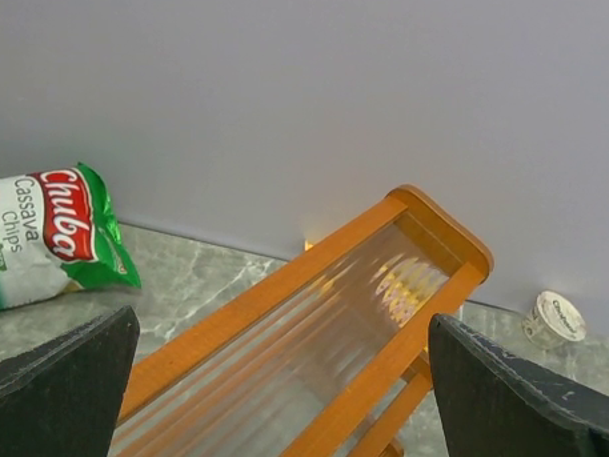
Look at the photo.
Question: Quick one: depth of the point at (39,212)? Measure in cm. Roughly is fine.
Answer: About 53 centimeters from the camera.

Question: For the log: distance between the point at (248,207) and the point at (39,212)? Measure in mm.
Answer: My estimate is 261 millimeters.

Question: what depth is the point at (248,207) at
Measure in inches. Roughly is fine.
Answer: 28 inches from the camera.

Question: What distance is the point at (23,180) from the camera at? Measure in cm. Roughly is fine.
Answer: About 56 centimeters.

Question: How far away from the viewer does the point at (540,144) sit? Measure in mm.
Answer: About 638 millimeters.

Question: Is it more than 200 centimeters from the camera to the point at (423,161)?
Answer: no

